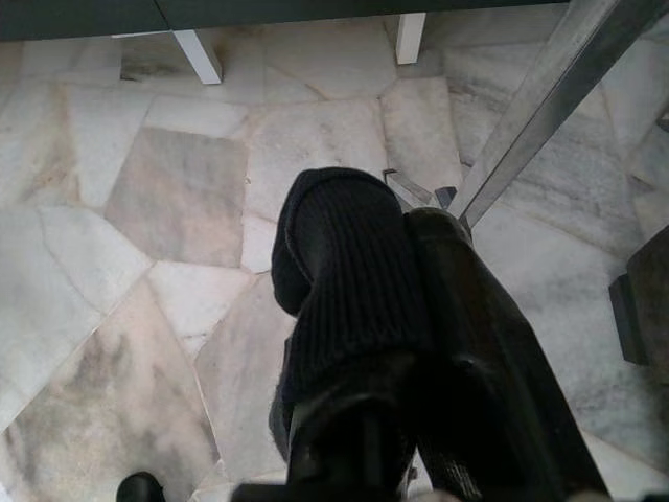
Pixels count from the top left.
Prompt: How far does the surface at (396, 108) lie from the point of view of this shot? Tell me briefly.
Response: The estimated depth of the surface at (396, 108) from the camera is 0.810m.

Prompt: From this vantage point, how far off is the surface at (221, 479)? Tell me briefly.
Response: In camera coordinates, the surface at (221, 479) has a depth of 0.661m.

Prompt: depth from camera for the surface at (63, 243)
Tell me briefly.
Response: In this image, the depth of the surface at (63, 243) is roughly 0.786m.

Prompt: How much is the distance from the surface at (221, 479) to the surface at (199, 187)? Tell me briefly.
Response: Taking depth into account, the surface at (221, 479) and the surface at (199, 187) are 0.499m apart.

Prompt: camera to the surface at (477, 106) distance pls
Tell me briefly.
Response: From the viewpoint of this photo, the surface at (477, 106) is 0.802m away.

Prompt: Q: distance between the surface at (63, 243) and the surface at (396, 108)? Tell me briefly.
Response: Going straight from the surface at (63, 243) to the surface at (396, 108) covers 0.676m.

